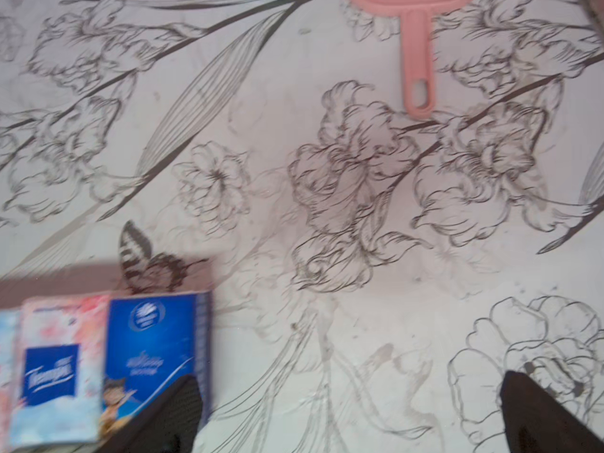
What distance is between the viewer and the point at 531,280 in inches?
7.23

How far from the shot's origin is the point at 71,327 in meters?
0.21

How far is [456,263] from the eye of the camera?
195 millimetres

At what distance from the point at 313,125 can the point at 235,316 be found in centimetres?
13.3

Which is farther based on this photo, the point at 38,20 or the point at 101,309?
the point at 38,20

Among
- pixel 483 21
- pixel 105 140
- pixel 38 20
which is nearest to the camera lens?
pixel 483 21

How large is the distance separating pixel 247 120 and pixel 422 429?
224mm

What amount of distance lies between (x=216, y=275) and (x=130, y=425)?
0.15 meters

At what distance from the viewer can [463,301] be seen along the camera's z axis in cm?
19.1

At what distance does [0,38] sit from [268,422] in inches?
13.98

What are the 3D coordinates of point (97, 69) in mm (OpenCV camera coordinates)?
(-158, -117, 275)

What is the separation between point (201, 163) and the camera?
0.800ft

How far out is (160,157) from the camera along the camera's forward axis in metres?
0.25

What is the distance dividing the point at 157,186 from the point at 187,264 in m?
0.06

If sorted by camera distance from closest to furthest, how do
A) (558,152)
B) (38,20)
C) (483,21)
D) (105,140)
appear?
(558,152), (483,21), (105,140), (38,20)

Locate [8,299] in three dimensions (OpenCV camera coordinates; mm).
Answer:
(-198, 46, 257)

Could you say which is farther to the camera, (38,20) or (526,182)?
(38,20)

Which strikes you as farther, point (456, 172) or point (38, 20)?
point (38, 20)

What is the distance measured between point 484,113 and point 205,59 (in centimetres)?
21.3

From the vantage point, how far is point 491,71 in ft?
0.68

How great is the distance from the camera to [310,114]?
23.2 centimetres

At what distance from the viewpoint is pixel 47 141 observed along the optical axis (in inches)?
10.75

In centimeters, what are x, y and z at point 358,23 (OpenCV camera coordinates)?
(4.5, -14.6, 23.5)
